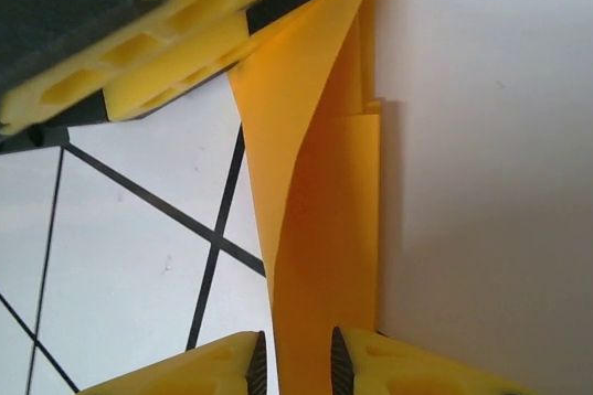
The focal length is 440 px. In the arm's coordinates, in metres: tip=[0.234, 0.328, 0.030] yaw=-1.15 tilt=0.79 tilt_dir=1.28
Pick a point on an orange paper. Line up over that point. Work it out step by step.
Orange paper: at (318, 231)
Going straight down, the gripper lands at: (332, 336)
Gap right in the picture ≈ -0.003 m
Gap up in the picture ≈ 0.025 m
Picture right, in the arm's axes = (cos(yaw), sin(yaw)) = (cos(-1.15), sin(-1.15)) = (0.408, -0.913)
Picture up, in the arm's axes = (-sin(yaw), cos(yaw)) = (0.913, 0.408)
Move = gap right × picture right + gap up × picture up = -0.003 × (0.408, -0.913) + 0.025 × (0.913, 0.408) = (0.022, 0.013) m
Target = tip + move = (0.234, 0.328) + (0.022, 0.013) = (0.256, 0.341) m
Length of the move = √(0.022² + 0.013²) = 0.026 m
Lined up to begin with (within 0.02 m)? 0.026 ≥ 0.02, so no
